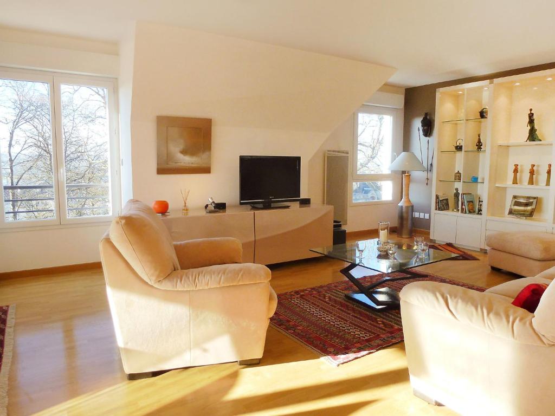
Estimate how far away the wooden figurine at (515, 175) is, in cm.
553.5
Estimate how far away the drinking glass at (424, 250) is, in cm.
357.4
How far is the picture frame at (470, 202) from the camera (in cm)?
588.7
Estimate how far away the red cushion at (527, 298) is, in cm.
190.4
